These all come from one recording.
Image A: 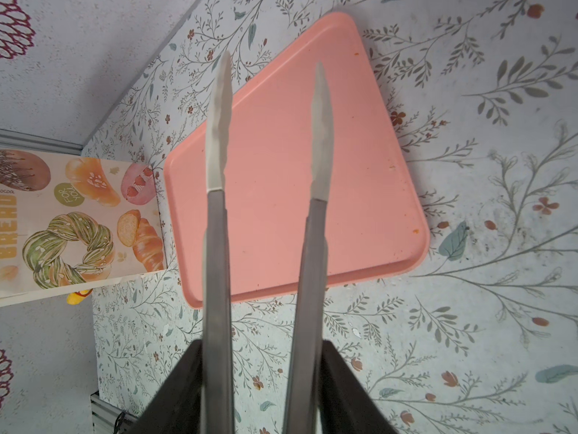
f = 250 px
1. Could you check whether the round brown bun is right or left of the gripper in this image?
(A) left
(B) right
(A)
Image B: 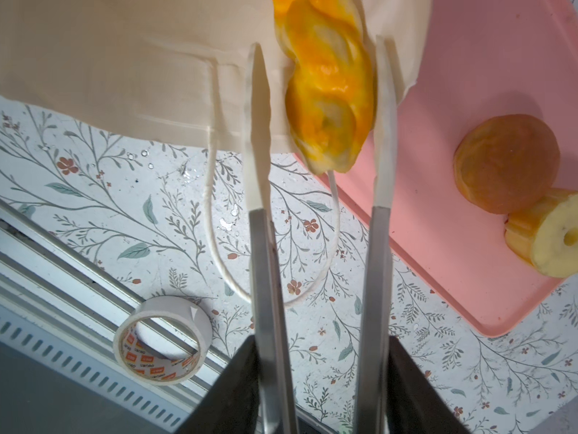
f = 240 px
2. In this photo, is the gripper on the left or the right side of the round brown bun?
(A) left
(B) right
(A)
